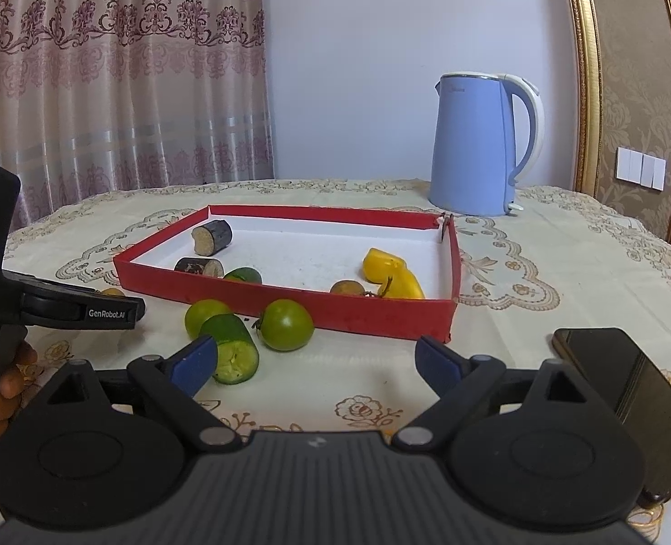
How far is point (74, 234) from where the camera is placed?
462 millimetres

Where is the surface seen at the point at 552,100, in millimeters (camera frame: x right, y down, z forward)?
(672, -509, 773)

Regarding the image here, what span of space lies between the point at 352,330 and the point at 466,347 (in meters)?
0.081

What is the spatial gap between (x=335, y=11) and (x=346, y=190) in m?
0.902

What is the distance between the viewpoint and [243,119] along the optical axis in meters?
1.310

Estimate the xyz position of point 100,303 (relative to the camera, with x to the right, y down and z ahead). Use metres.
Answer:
(-0.138, 0.020, 0.164)

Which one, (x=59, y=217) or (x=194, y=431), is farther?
(x=59, y=217)

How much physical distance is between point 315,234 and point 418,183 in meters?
0.375

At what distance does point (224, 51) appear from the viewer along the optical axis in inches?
43.53

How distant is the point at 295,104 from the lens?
4.197 ft

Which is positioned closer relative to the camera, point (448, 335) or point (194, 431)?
point (194, 431)

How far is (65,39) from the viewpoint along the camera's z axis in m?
0.619

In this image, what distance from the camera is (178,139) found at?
1.053 m

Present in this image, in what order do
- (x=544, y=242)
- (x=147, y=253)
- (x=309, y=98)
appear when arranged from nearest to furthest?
(x=147, y=253), (x=544, y=242), (x=309, y=98)

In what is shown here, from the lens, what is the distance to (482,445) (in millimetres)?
52

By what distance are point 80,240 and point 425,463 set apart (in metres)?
0.575

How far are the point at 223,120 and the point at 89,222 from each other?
2.902 feet

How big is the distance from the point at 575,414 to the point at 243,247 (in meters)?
0.364

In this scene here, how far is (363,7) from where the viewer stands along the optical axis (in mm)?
951

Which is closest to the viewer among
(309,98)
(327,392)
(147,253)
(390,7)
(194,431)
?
(194,431)

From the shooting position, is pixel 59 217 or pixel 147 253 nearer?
pixel 147 253

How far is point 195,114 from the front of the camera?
1.109 metres

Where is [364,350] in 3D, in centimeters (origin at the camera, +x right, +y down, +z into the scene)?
(1.9, 5.2, 22.1)
